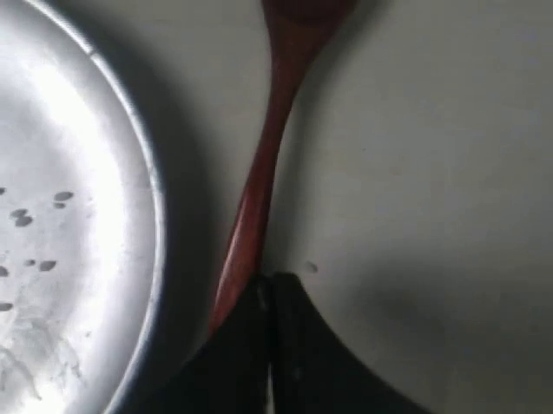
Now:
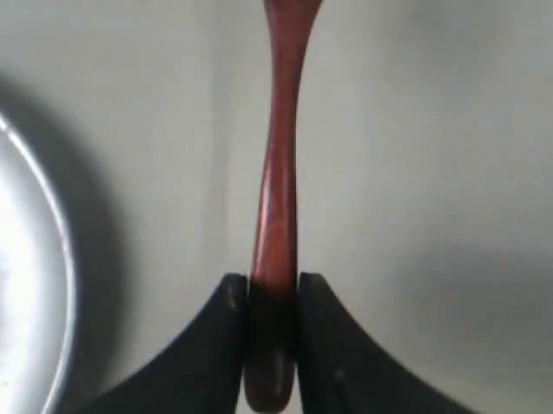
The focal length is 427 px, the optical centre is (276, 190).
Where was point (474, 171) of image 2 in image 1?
out of view
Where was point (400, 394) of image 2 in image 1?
on the gripper
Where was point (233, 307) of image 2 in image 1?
on the gripper
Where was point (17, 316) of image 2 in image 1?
[100, 260]
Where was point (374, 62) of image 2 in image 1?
out of view
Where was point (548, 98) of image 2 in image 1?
out of view
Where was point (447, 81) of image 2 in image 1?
out of view
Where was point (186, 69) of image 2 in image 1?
out of view
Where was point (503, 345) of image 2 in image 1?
out of view
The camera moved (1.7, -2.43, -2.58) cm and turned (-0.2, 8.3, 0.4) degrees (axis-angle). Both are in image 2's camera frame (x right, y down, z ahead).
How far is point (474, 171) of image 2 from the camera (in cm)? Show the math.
Same point in image 1: out of view, so can't triangulate
Estimated depth ≈ 21.8 cm
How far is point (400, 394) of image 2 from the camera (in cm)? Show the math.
Same point in image 1: it moves with the camera, so can't triangulate
Estimated depth ≈ 6.4 cm
